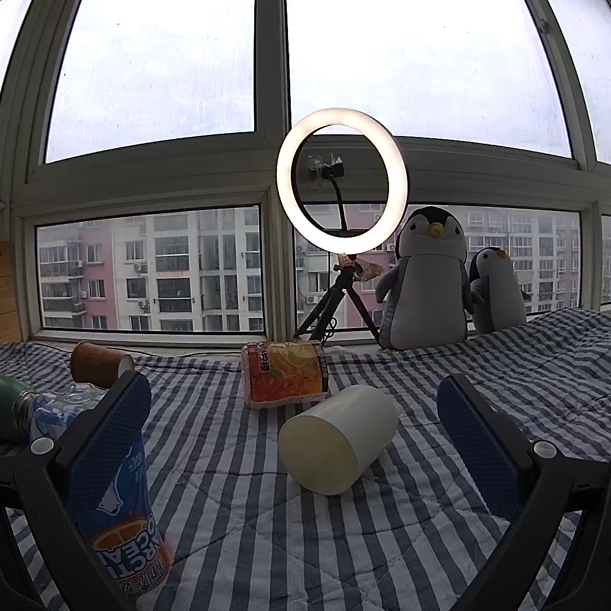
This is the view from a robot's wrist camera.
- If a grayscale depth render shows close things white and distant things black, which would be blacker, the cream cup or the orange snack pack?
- the orange snack pack
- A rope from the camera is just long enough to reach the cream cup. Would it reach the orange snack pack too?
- no
